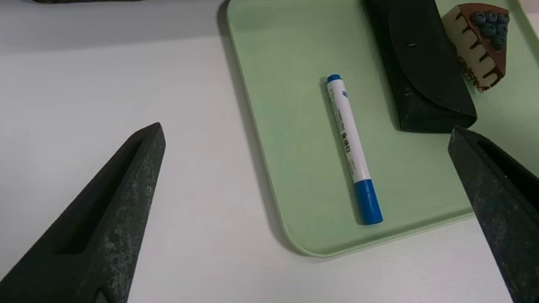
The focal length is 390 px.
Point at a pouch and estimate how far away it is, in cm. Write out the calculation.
Pixel: (418, 57)
Edge pixels: (385, 69), (454, 46)
Size in pixels = sqrt((454 - 385)**2 + (69 - 46)**2) = 73 px
Physical size ~ 7.3 cm
Depth = focal length * physical size / size in pixels = 390 * 7.3 / 73 = 39.0 cm
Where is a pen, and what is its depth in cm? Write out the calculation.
Pixel: (351, 146)
Edge pixels: (331, 75), (373, 224)
Size in pixels = sqrt((373 - 331)**2 + (224 - 75)**2) = 155 px
Physical size ~ 14.4 cm
Depth = focal length * physical size / size in pixels = 390 * 14.4 / 155 = 36.2 cm
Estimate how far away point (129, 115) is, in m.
0.324
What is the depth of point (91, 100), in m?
0.320
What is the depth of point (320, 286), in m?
0.312
